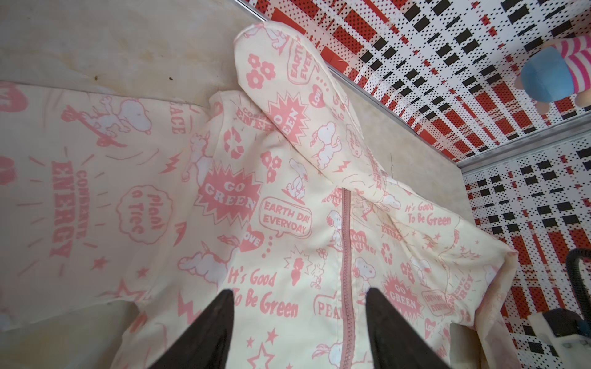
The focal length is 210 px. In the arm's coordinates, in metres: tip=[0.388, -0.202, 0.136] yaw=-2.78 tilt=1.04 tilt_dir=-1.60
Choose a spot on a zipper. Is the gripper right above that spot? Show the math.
Zipper: at (347, 314)
Spot straight below the gripper: (225, 295)
Gap right in the image ≈ 0.140 m
Gap up in the image ≈ -0.019 m
Image right, in the arm's axes = (cos(yaw), sin(yaw)) = (cos(-2.78), sin(-2.78)) = (-0.935, -0.354)
Image up, in the arm's axes = (-sin(yaw), cos(yaw)) = (0.354, -0.935)
Move = gap right × image right + gap up × image up = 0.140 × (-0.935, -0.354) + (-0.019) × (0.354, -0.935) = (-0.138, -0.032) m
Target = tip + move = (0.388, -0.202) + (-0.138, -0.032) = (0.250, -0.234) m
Distance to move = √((-0.138)² + (-0.032)²) = 0.142 m
Lined up (within 0.02 m)? 0.142 ≥ 0.02, so no
